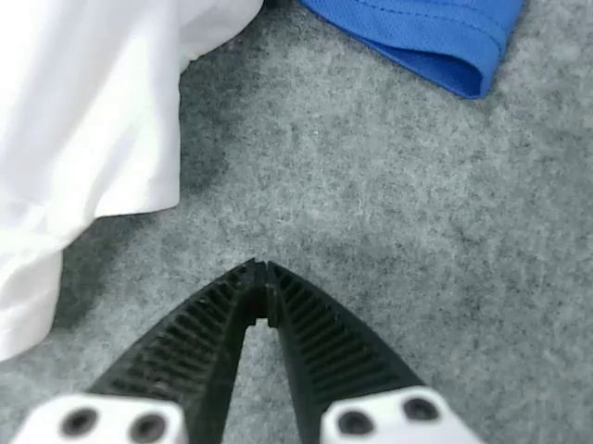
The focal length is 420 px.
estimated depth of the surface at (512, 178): 5.6 inches
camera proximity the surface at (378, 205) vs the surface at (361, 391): The surface at (361, 391)
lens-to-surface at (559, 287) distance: 5.5 inches
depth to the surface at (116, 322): 5.6 inches
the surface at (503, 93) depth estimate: 5.8 inches
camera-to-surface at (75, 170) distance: 5.1 inches
